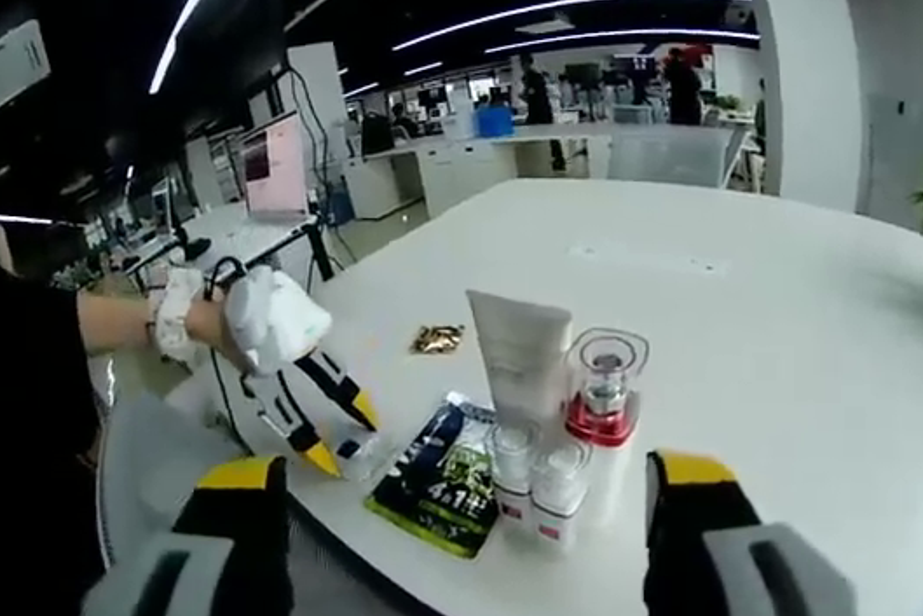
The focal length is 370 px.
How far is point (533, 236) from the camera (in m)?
0.758
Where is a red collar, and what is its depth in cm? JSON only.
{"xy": [606, 384], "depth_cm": 16.4}
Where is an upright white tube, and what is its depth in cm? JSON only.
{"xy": [522, 353], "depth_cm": 18.8}
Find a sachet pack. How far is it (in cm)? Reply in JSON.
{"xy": [444, 480], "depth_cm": 28.9}
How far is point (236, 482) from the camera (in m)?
0.078
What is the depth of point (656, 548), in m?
0.066
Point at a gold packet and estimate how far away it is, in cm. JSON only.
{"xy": [435, 339], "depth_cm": 49.2}
